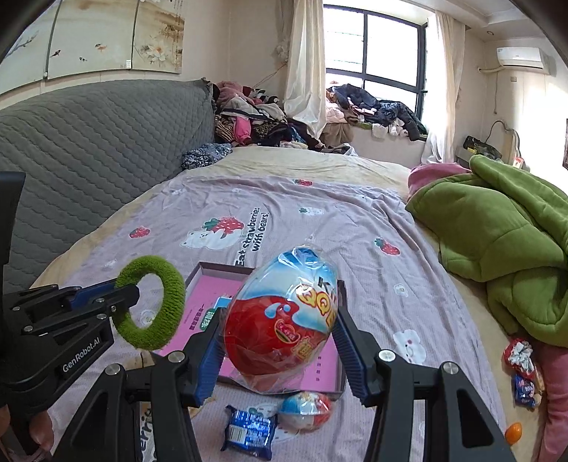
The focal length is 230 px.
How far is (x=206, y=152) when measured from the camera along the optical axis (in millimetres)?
1262

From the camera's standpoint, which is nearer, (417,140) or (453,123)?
(453,123)

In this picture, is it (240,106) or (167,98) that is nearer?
(167,98)

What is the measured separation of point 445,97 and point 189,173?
2.726 metres

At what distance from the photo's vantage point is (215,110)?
5.352 ft

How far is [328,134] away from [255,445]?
2.644m

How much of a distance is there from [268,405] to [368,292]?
292mm

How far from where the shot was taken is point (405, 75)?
2.388m

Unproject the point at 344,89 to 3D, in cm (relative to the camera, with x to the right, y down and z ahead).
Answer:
(78.1, -185.5, 248.5)

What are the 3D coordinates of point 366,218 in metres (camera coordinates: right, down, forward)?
(0.252, -0.040, 0.660)

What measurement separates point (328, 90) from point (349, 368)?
120.18 inches

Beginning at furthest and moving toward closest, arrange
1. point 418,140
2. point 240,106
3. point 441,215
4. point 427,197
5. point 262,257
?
1. point 418,140
2. point 240,106
3. point 427,197
4. point 441,215
5. point 262,257

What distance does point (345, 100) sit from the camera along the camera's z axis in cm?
239.1

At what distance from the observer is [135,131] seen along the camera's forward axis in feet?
2.720

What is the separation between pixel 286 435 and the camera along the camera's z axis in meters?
0.199

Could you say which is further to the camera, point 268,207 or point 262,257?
point 268,207

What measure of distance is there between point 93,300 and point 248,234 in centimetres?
48.1

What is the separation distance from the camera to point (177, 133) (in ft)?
3.767

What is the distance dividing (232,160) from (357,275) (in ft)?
3.539

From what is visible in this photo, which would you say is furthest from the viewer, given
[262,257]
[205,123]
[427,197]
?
[205,123]

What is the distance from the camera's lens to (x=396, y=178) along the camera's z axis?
1145mm

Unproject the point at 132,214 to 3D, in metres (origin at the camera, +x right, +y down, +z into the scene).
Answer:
(-0.534, -0.072, 0.675)

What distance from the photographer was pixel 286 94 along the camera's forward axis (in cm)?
213.1
